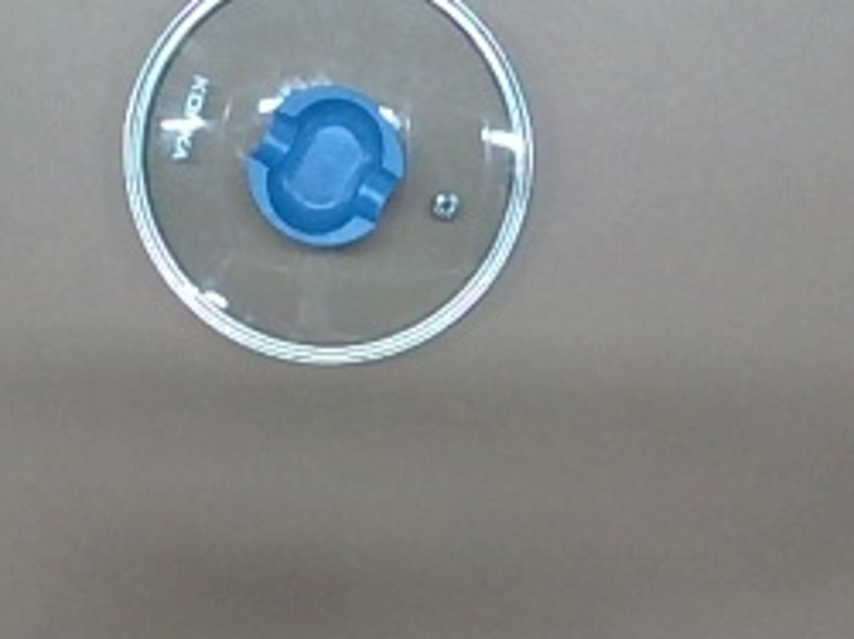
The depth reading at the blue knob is 52cm.
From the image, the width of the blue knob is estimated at 5cm.
